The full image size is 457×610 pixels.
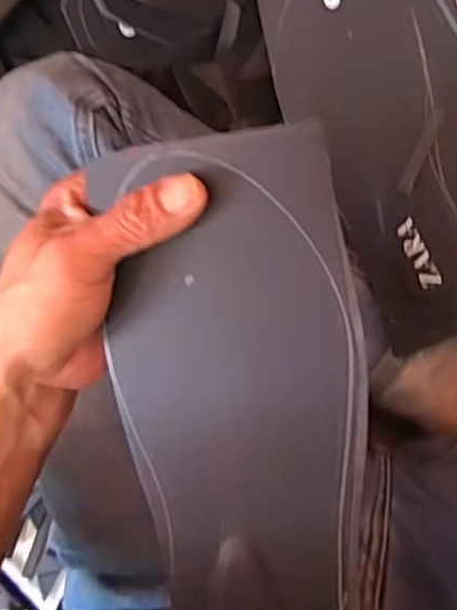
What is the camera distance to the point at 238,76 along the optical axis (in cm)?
41.9

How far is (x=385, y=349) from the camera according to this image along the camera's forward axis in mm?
440

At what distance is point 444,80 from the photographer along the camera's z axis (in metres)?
0.385

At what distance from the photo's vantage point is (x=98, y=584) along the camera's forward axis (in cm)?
43.5

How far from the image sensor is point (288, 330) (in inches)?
10.35

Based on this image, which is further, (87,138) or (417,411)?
(417,411)

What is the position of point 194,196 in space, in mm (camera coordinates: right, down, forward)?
(-13, -43, 250)

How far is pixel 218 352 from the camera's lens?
27.4 cm

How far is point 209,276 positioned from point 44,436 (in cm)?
10.5

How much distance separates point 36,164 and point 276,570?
241mm

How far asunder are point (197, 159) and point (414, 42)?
0.214 metres

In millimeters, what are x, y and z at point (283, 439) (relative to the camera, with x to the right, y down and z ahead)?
(23, 51, 270)

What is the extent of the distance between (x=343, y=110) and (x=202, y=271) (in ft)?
0.661

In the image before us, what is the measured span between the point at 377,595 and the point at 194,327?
19.7 centimetres

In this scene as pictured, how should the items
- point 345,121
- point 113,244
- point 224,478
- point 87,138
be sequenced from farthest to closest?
point 345,121
point 87,138
point 224,478
point 113,244

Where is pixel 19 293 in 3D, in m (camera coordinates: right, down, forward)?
(-0.081, -0.006, 0.264)

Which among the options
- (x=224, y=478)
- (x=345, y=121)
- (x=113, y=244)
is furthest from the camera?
(x=345, y=121)

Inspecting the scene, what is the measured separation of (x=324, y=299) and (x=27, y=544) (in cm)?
41.2

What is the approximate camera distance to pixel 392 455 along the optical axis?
411 millimetres

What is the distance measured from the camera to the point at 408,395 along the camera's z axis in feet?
1.468

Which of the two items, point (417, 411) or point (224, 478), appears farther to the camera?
point (417, 411)

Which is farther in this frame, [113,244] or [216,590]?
[216,590]

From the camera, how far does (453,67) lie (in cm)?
38.2
